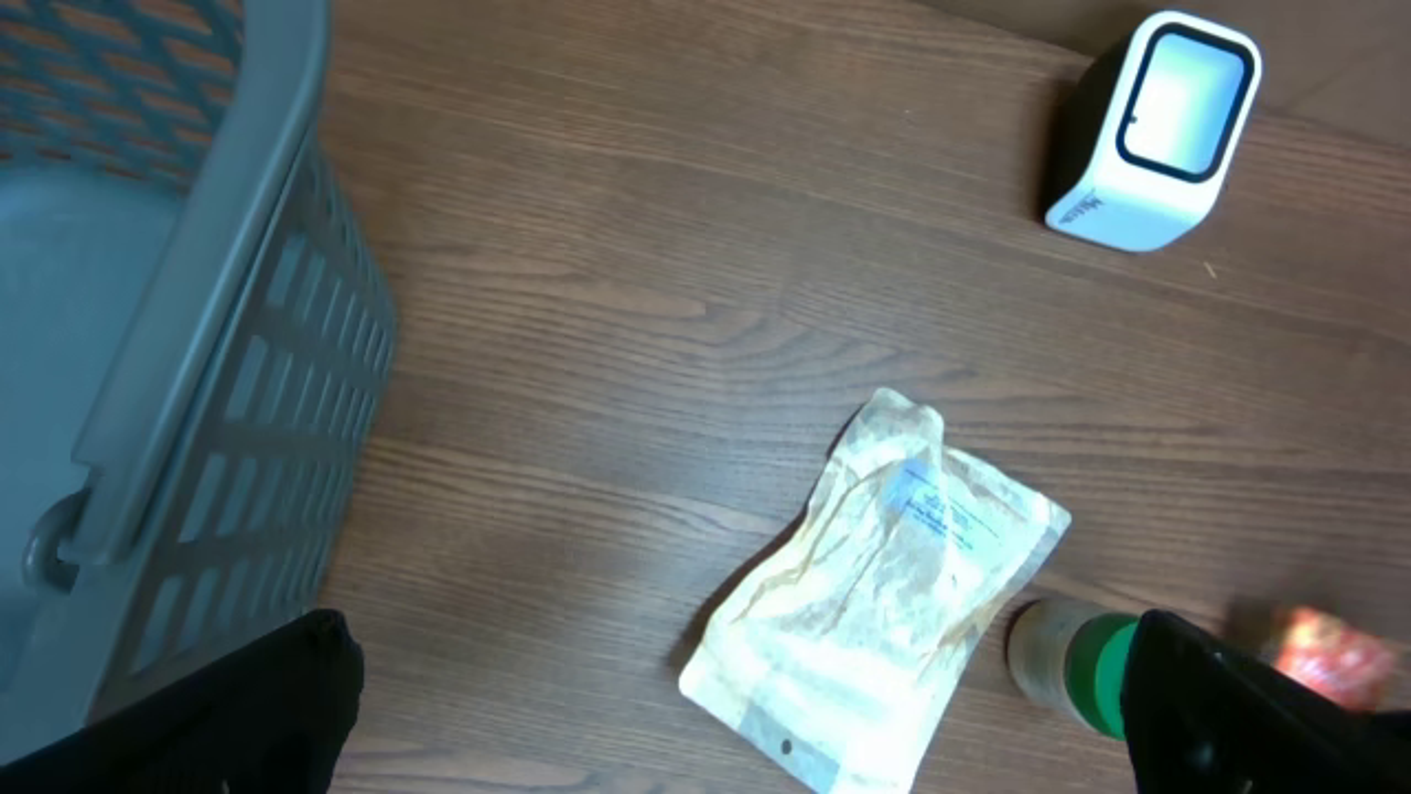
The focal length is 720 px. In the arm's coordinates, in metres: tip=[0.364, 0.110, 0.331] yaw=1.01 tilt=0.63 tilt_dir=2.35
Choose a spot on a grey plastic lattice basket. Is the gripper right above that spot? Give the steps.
Grey plastic lattice basket: pixel (199, 318)
Where the gripper would land: (611, 544)
Error right in the picture ≈ -0.103 m
Error up in the picture ≈ 0.061 m
Picture right, in the arm's axes = (cos(yaw), sin(yaw)) = (cos(1.01), sin(1.01)) = (0.532, 0.847)
Picture up, in the arm's axes = (-sin(yaw), cos(yaw)) = (-0.847, 0.532)
Move = error right * picture right + error up * picture up = -0.103 * (0.532, 0.847) + 0.061 * (-0.847, 0.532) = (-0.106, -0.055) m
Target = tip + move = (0.364, 0.110) + (-0.106, -0.055) = (0.258, 0.055) m
Distance to move = sqrt((-0.106)^2 + (-0.055)^2) = 0.119 m
Lined up (within 0.02 m)? 0.119 >= 0.02, so no
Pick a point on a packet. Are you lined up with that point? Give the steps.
Packet: pixel (825, 664)
Where the gripper would land: (611, 544)
Error right in the picture ≈ 0.123 m
Error up in the picture ≈ -0.068 m
Picture right, in the arm's axes = (cos(yaw), sin(yaw)) = (cos(1.01), sin(1.01)) = (0.532, 0.847)
Picture up, in the arm's axes = (-sin(yaw), cos(yaw)) = (-0.847, 0.532)
Move = error right * picture right + error up * picture up = 0.123 * (0.532, 0.847) + (-0.068) * (-0.847, 0.532) = (0.123, 0.068) m
Target = tip + move = (0.364, 0.110) + (0.123, 0.068) = (0.487, 0.178) m
Distance to move = sqrt(0.123^2 + 0.068^2) = 0.141 m
Lined up (within 0.02 m)? 0.141 >= 0.02, so no
